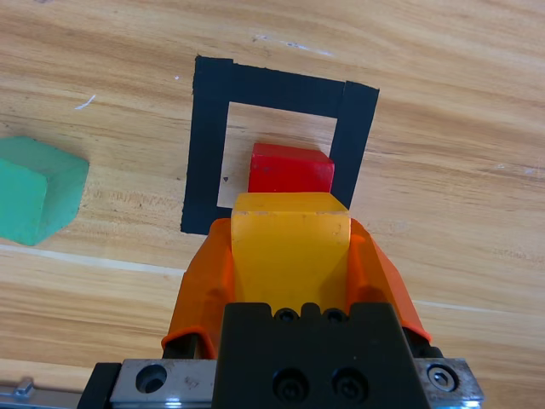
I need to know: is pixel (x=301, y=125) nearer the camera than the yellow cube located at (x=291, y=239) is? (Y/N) N
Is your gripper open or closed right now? My gripper is closed around a yellow block.
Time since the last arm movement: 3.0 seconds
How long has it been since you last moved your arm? It has been 3.0 seconds since I last moved my arm.
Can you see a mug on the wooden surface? No, there isn't one.
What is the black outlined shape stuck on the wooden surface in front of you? A square of black tape
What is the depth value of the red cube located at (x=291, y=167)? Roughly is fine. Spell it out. sixteen centimetres
